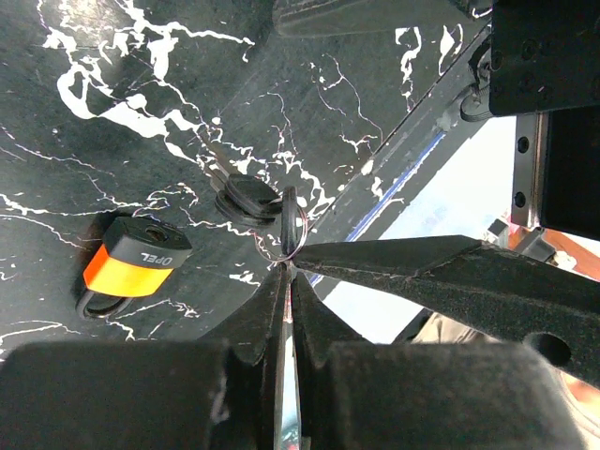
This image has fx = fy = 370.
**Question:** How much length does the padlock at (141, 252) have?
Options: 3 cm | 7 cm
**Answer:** 7 cm

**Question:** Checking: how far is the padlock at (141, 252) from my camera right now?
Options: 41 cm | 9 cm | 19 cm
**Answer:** 19 cm

